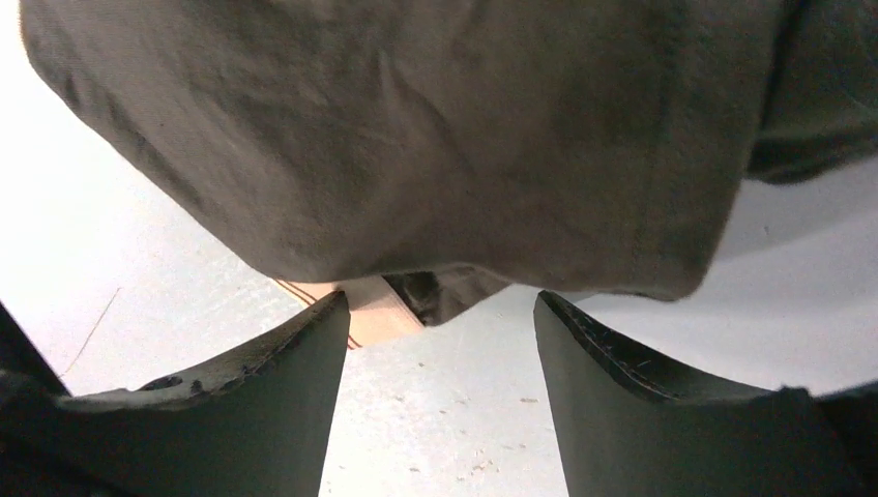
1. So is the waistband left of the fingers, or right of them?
left
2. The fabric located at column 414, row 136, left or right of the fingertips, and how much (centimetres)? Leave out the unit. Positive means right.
-0.6
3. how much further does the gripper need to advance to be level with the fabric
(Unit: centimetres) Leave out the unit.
0.8
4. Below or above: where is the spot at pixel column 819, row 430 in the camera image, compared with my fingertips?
below
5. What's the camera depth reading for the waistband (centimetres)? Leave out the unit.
15.7
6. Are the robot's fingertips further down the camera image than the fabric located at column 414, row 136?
yes
